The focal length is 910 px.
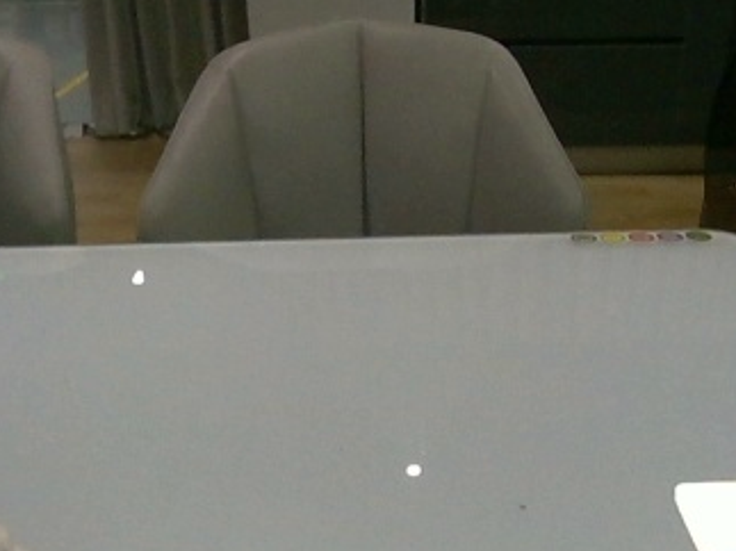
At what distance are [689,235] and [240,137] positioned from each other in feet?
1.542

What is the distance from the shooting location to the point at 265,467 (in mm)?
570

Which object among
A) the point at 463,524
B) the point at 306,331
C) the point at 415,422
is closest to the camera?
the point at 463,524

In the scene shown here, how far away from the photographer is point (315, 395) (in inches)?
25.65

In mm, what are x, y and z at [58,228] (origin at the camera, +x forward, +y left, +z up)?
(952, 321, 47)

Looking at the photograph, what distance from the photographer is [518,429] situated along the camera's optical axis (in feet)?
1.985

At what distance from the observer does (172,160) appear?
94.8 cm

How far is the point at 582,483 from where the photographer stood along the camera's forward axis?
54.7 cm

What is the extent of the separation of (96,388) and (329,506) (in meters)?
0.230

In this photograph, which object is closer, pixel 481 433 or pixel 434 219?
pixel 481 433

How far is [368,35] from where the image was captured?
3.171 feet

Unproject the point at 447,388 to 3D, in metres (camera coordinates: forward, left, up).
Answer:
(0.658, -0.058, -0.083)

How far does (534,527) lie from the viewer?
510 mm

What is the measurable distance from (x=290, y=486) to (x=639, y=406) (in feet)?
0.833

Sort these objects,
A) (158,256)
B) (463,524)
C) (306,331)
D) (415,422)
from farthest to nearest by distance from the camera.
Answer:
(158,256)
(306,331)
(415,422)
(463,524)

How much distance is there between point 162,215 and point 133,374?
286mm

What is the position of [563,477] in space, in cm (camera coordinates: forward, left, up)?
(55.4, -12.2, -12.6)

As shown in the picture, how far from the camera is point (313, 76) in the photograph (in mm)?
963

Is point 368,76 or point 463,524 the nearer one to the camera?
point 463,524

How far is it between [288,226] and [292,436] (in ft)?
1.363

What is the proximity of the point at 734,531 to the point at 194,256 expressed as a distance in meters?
0.577

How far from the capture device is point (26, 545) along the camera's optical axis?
19.74 inches
